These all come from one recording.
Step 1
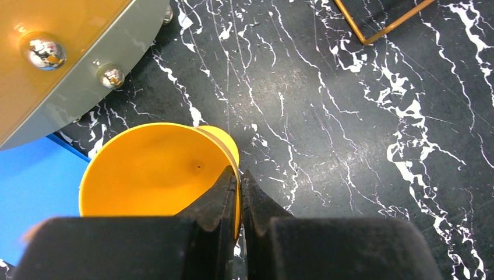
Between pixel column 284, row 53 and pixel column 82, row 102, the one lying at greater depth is pixel column 284, row 53.
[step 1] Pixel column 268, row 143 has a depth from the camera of 11.5 in.
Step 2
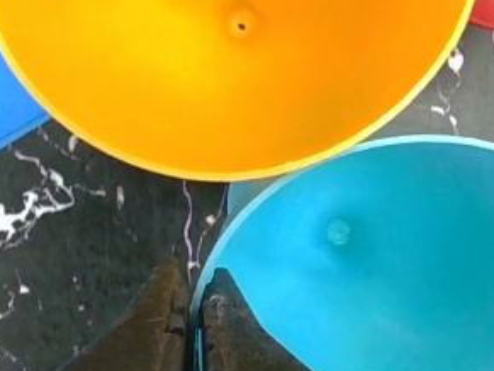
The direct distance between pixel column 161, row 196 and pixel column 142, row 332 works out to 7.4 in.
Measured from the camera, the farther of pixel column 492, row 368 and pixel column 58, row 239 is pixel column 58, row 239.
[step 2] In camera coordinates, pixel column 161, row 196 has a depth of 11.5 in.
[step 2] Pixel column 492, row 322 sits 6.5 in from the camera.
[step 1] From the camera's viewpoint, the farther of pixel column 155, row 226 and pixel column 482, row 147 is pixel column 482, row 147.
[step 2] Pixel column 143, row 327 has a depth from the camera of 4.2 in.
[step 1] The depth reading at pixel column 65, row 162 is 11.3 in.
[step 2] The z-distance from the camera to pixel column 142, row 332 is 4.1 in.
